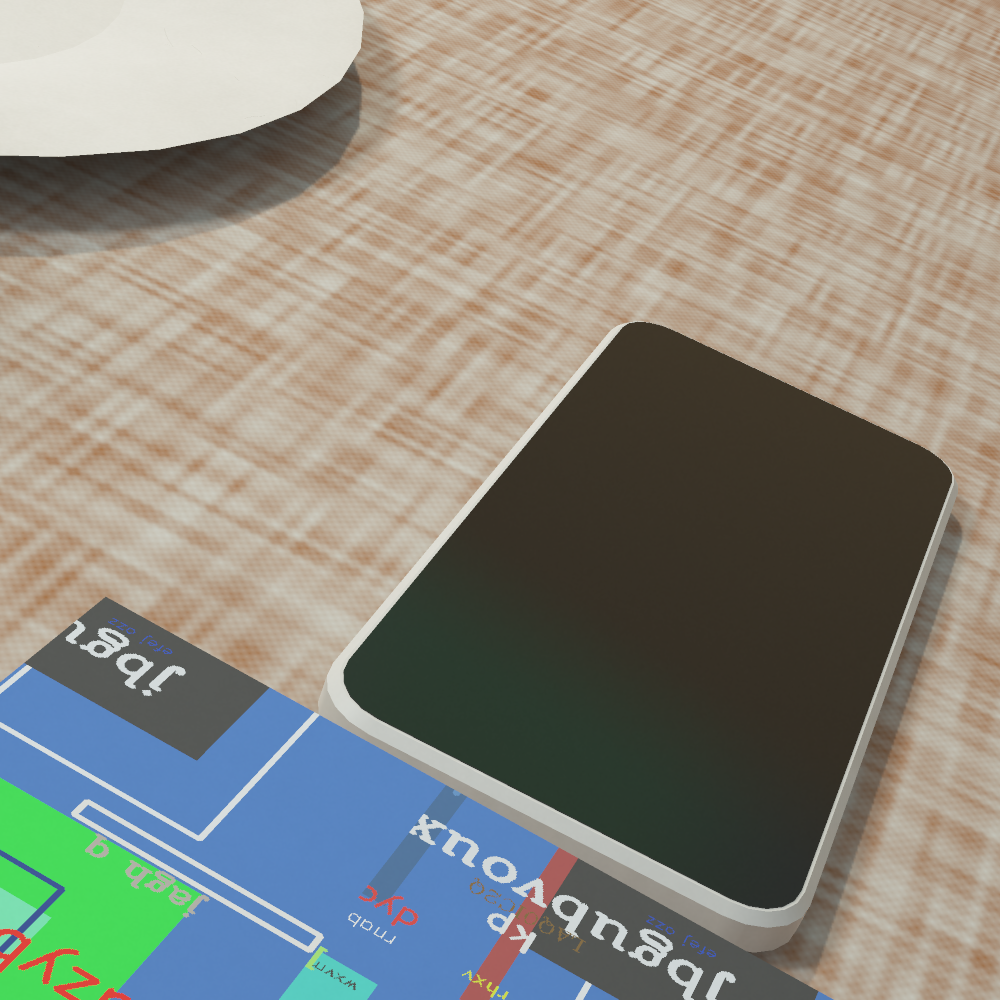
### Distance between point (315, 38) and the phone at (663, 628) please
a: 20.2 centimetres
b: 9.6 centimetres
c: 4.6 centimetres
a

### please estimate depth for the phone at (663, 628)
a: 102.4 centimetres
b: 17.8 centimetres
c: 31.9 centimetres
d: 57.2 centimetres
c

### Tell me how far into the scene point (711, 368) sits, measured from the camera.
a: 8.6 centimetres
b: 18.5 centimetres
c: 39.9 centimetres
c

